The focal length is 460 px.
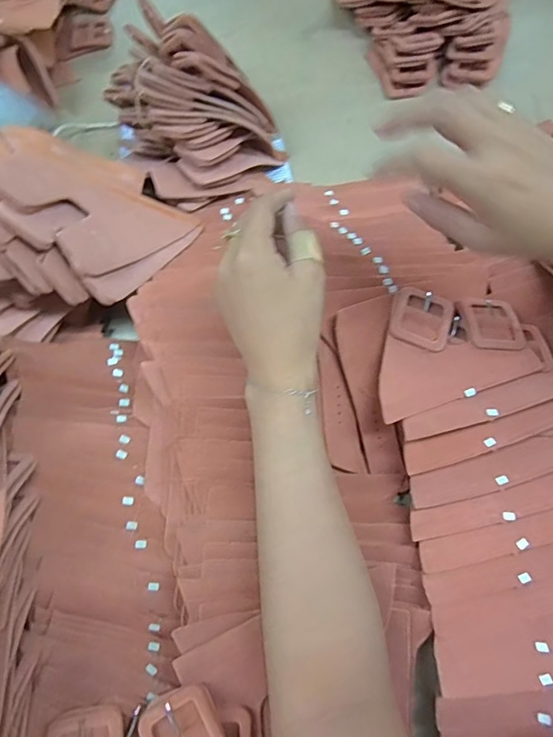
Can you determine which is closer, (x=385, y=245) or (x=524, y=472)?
(x=524, y=472)

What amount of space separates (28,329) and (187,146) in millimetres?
218

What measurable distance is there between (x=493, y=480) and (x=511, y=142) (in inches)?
9.35

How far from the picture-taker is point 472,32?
0.480m

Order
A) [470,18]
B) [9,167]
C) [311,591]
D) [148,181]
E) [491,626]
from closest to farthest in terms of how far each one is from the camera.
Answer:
[311,591]
[491,626]
[9,167]
[148,181]
[470,18]

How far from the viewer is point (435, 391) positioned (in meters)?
0.363

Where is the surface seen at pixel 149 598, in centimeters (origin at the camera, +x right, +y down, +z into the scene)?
(-9.4, 16.9, 34.9)

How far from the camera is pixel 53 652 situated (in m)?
0.322

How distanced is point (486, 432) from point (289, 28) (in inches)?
20.54

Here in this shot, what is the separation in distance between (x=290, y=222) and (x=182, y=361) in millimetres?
134

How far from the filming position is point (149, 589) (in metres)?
0.349

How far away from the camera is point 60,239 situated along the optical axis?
363 millimetres

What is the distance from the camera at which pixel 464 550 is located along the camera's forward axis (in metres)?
0.343

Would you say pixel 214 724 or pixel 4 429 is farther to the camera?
pixel 4 429

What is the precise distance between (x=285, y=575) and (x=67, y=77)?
23.15 inches

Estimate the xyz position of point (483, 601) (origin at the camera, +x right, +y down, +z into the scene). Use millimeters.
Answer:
(145, 162, 333)

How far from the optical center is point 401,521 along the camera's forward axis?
36.8 cm

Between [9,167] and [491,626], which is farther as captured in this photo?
[9,167]

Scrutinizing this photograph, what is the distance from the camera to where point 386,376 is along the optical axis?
0.359 meters

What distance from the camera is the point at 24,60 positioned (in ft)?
1.598

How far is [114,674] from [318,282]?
0.994 ft

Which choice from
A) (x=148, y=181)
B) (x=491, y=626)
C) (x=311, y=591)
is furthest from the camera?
(x=148, y=181)

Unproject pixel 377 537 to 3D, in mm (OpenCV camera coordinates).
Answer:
(77, 128, 358)
